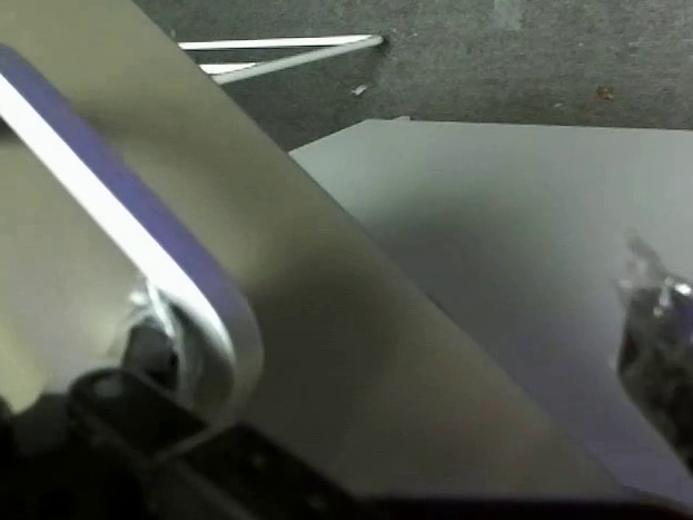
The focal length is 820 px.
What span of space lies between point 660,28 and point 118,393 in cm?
125.6

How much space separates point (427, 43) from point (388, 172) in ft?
1.61

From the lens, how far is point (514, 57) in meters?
1.33

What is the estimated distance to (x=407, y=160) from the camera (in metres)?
1.02

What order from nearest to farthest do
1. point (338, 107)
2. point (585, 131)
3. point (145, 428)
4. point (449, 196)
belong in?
point (145, 428) → point (449, 196) → point (585, 131) → point (338, 107)

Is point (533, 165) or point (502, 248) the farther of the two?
point (533, 165)

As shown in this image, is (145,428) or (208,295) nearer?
(145,428)

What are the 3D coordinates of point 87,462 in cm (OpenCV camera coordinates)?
(-3.6, 2.8, 11.1)

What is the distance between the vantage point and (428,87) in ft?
4.65

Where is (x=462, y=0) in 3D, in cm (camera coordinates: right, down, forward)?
(18.2, -41.8, 133.7)

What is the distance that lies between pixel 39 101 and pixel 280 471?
0.300 feet

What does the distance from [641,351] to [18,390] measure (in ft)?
0.39

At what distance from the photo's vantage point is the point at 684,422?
0.489 feet

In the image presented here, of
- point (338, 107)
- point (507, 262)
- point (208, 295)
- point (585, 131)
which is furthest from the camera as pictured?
point (338, 107)

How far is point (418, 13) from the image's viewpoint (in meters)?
1.38

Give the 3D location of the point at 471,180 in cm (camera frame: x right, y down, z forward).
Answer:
(13.3, -8.7, 91.6)

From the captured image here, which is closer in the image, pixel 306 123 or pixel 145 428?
pixel 145 428

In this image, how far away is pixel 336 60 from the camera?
147.7 cm

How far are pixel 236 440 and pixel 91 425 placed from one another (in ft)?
0.07

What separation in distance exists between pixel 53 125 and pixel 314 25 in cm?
138.5

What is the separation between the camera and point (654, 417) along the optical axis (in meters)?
0.16

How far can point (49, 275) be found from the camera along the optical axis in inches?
6.59

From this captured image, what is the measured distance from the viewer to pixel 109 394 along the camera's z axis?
4.36 inches
